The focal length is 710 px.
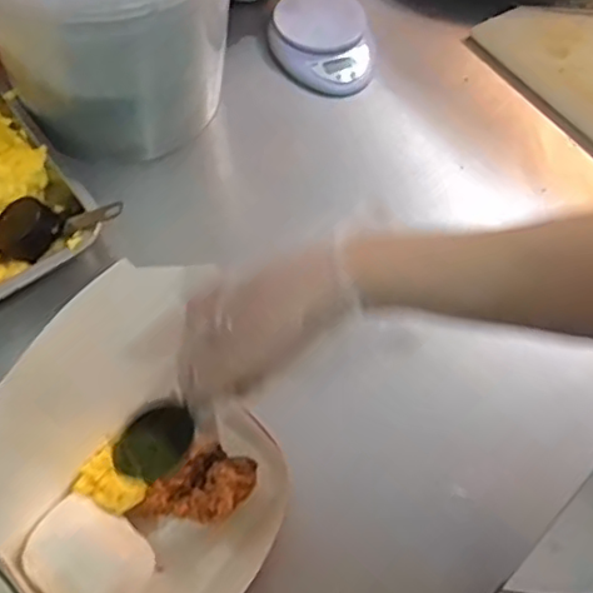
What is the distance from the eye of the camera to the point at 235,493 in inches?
20.63

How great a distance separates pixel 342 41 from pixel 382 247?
49.2 cm

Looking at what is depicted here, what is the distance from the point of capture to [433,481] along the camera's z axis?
0.582 metres

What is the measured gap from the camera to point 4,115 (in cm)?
69.0

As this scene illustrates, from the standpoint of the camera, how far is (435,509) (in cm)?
58.6

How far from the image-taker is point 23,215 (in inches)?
24.95

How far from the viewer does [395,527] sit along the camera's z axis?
58.6 cm

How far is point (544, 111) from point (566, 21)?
0.437ft

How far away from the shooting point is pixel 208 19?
66.6cm

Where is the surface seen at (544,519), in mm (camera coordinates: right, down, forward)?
(195, 171, 601)

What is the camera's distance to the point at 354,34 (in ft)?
2.640

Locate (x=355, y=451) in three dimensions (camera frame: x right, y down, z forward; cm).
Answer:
(4.4, 11.3, 56.1)

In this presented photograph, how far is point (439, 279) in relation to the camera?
1.308ft

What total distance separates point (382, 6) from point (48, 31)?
473 mm

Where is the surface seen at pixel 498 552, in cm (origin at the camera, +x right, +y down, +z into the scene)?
(15.7, 19.5, 59.8)
